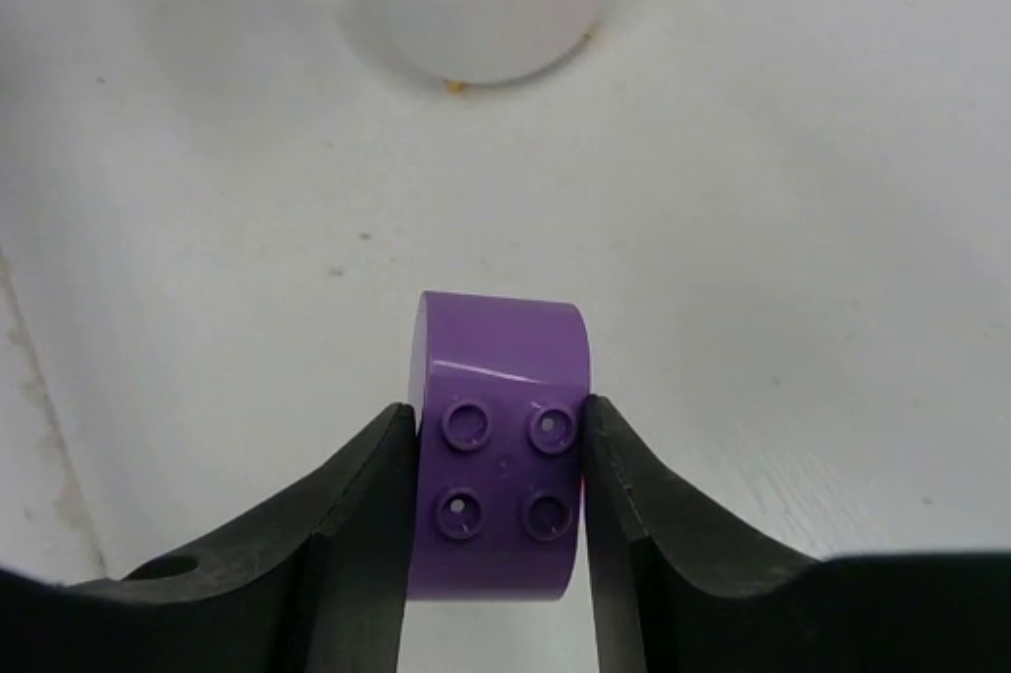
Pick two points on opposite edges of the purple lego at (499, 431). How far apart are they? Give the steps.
True size ≈ 5.8 cm
Edges: (499, 299), (499, 597)
Size in pixels = 597 − 299 = 298 px
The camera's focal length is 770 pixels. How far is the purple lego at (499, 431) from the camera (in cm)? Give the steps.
Depth = focal length × true size ÷ size in pixels = 770 × 5.8 ÷ 298 = 15.0 cm
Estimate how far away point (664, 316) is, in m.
0.407
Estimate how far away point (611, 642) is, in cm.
9.8
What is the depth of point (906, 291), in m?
0.392
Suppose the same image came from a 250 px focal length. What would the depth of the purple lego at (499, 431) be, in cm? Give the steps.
Depth = focal length × true size ÷ size in pixels = 250 × 5.8 ÷ 298 = 4.9 cm
